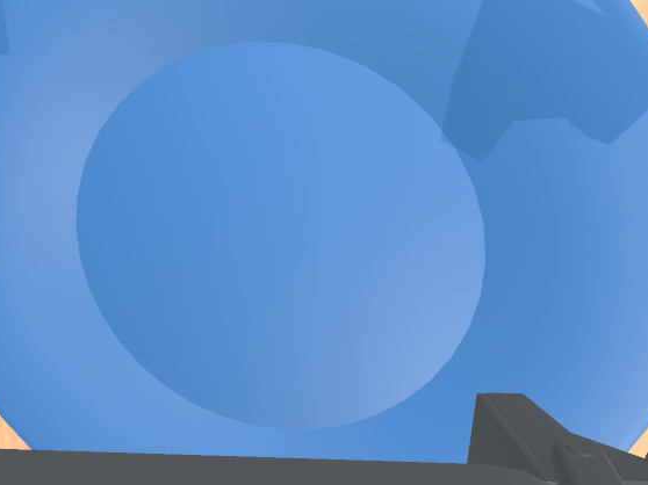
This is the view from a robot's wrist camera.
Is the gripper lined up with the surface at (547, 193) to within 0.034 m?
No

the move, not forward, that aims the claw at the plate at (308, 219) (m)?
right 0.023, then up 0.026

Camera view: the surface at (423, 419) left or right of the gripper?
right

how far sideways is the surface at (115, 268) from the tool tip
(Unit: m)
left 0.031

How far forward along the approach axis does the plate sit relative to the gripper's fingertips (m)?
0.066

